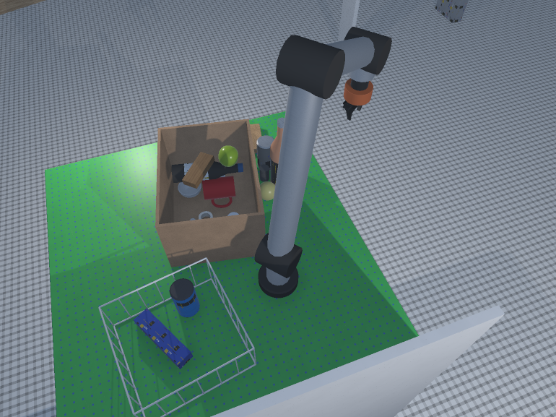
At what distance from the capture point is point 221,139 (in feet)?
4.76

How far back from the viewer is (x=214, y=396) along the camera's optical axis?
1.09 meters

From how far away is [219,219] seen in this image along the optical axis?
1.16 metres

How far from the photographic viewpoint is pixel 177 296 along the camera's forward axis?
1.12 meters

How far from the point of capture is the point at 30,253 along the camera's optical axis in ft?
7.50

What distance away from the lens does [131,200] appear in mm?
1475

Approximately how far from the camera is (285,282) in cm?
124.5

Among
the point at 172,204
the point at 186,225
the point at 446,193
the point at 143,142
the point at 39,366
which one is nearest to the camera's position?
the point at 186,225

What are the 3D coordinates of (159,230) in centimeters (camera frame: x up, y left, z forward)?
(-6.2, 32.5, 115.6)

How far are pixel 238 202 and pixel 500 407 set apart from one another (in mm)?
1461

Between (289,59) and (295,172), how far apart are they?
25.1 cm

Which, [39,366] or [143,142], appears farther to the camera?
[143,142]

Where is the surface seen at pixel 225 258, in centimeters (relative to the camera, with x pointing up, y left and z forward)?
(-15.7, 16.5, 132.3)

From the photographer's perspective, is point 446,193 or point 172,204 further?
point 446,193

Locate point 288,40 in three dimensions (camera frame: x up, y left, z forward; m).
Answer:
(0.312, -0.019, 0.779)

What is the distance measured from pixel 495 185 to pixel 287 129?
2.17m

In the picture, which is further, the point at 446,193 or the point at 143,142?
the point at 143,142

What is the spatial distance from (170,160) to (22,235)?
1.41 metres

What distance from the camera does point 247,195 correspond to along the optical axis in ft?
4.88

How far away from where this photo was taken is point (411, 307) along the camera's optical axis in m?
2.11

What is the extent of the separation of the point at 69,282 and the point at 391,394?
99.2 cm

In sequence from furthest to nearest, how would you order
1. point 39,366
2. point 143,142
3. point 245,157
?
point 143,142 → point 39,366 → point 245,157
